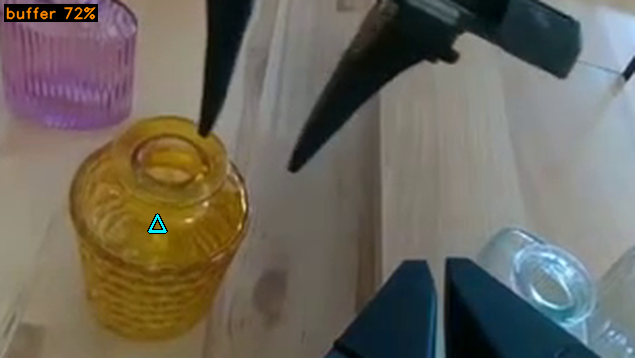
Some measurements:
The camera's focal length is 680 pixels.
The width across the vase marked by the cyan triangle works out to 68 mm.
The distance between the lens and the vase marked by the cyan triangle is 262 mm.
